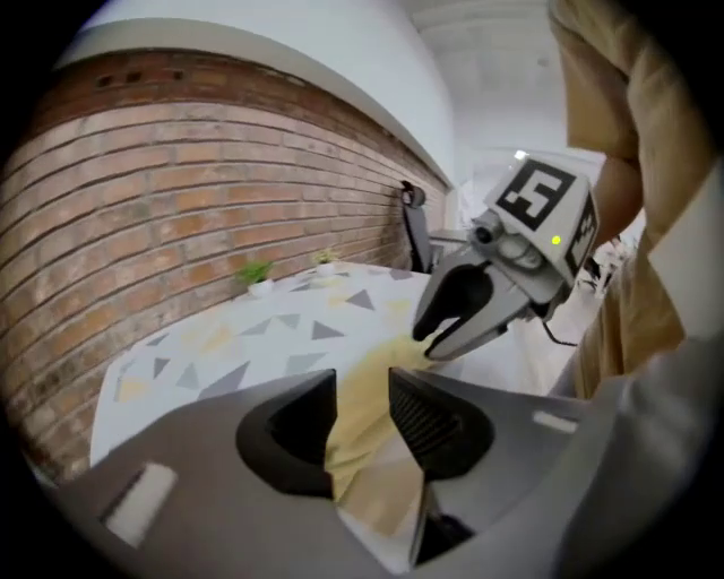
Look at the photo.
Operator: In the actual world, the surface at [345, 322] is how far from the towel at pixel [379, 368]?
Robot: The distance from the surface at [345, 322] to the towel at pixel [379, 368] is 12.1 cm.
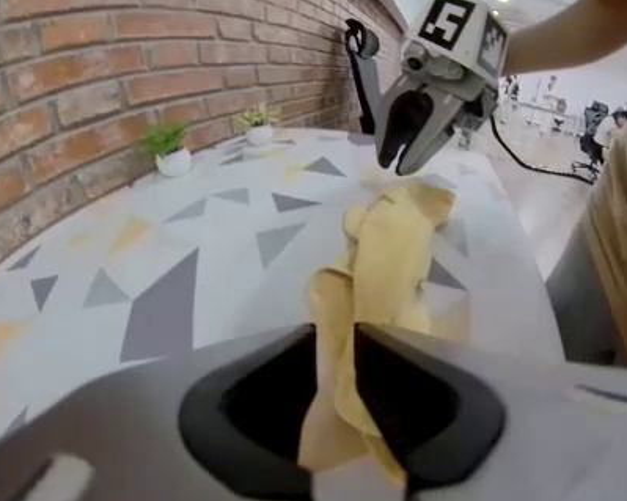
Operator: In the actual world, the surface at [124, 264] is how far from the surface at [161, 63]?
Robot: The distance from the surface at [124, 264] to the surface at [161, 63] is 37.8 cm.
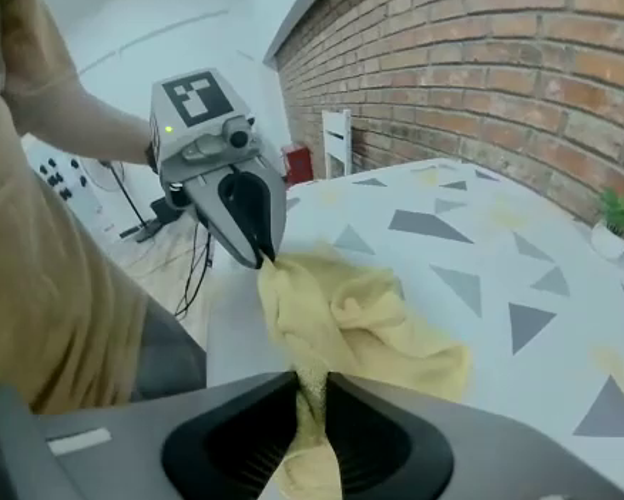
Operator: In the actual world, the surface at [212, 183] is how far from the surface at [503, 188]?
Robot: The distance from the surface at [212, 183] to the surface at [503, 188] is 50.5 cm.
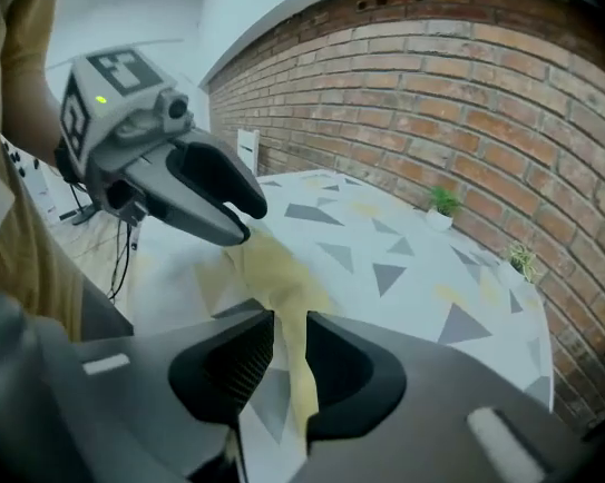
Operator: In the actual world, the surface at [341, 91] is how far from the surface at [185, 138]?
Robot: The distance from the surface at [341, 91] to the surface at [185, 138] is 58.6 cm.
